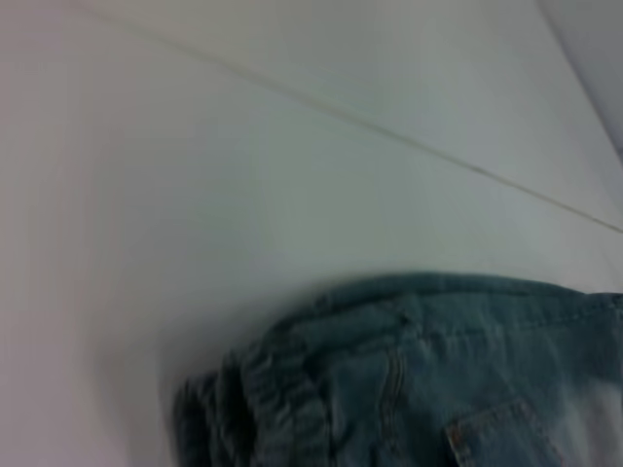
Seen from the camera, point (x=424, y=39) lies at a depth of 65.6 centimetres.
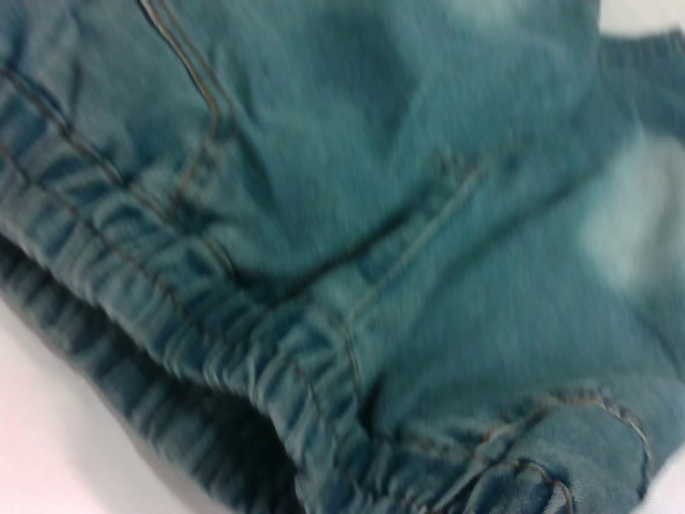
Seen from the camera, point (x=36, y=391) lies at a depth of 19.9 centimetres.
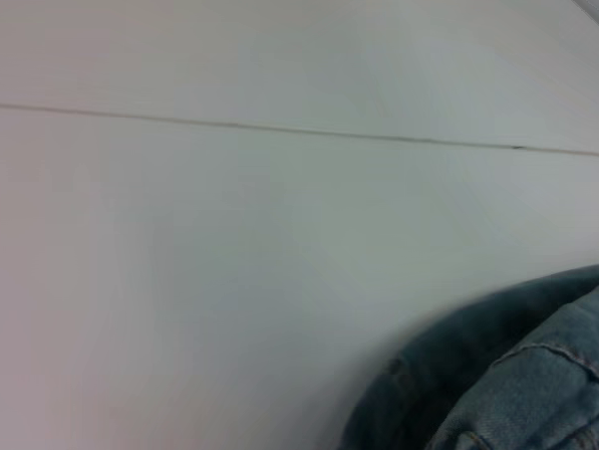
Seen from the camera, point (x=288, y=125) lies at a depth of 42.9 centimetres.
